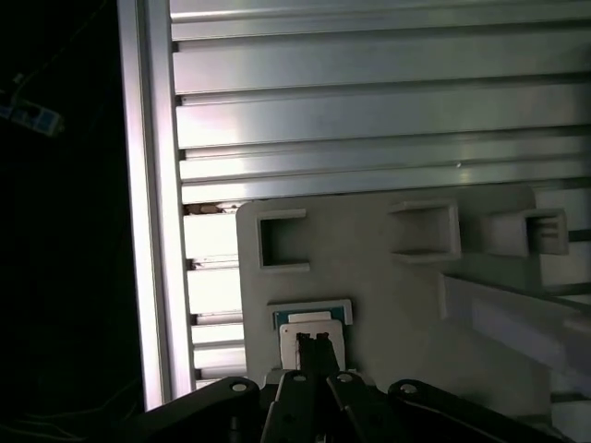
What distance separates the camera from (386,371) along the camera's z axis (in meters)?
0.26

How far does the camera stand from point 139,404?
1.08 meters

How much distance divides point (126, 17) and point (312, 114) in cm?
15.3

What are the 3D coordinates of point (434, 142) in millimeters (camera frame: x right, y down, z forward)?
(104, -63, 269)

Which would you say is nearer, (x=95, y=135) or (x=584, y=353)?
(x=584, y=353)

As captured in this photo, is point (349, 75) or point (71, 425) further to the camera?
point (71, 425)

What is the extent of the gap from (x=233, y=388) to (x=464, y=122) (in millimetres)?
249

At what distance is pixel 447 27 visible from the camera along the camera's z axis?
0.27m

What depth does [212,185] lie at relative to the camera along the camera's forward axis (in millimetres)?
266

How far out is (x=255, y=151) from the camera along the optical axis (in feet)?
0.88

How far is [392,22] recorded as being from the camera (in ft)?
0.88

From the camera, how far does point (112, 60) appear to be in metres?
1.10

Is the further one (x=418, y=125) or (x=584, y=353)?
(x=418, y=125)

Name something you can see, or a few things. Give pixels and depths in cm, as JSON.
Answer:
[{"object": "flat grey fixture plate", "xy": [388, 296], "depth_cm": 26.1}, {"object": "cpu", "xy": [288, 342], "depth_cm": 24.3}, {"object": "tall slanted grey post", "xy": [507, 309], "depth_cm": 18.5}]

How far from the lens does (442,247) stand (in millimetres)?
238

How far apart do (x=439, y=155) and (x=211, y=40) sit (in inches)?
7.41

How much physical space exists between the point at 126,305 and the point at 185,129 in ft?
3.19

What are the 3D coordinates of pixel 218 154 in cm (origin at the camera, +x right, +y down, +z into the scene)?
(-5.5, -5.4, 26.8)
